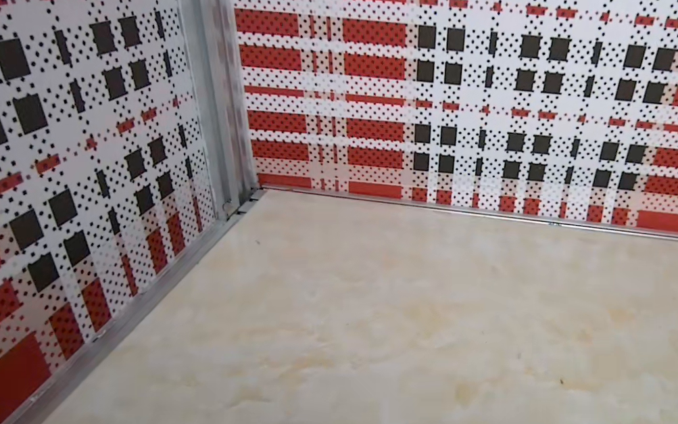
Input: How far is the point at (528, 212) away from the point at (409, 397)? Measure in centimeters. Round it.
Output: 32 cm
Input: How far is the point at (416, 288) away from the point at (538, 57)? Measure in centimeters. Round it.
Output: 26 cm
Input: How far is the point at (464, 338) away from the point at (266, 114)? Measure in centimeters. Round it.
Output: 35 cm
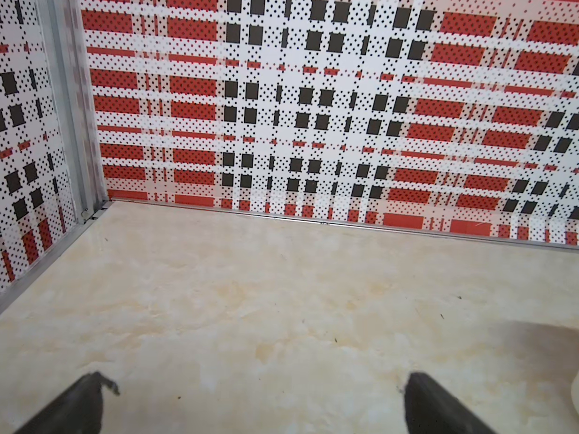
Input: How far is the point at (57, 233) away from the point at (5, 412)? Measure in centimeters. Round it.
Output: 26 cm
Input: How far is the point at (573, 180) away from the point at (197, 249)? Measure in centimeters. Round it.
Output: 59 cm
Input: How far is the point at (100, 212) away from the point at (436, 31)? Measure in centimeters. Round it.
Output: 56 cm
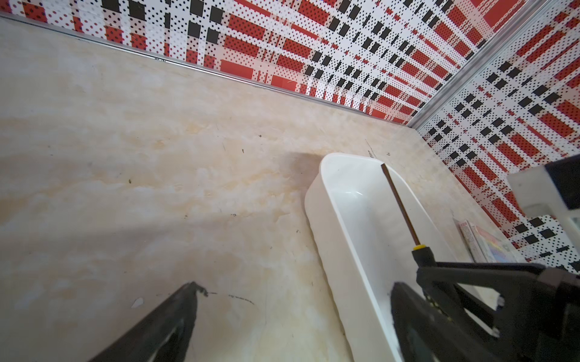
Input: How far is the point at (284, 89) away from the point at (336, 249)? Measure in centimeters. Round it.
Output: 41 cm
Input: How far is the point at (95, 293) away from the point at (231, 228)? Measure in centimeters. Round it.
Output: 11 cm
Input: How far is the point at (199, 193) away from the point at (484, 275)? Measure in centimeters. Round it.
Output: 27 cm
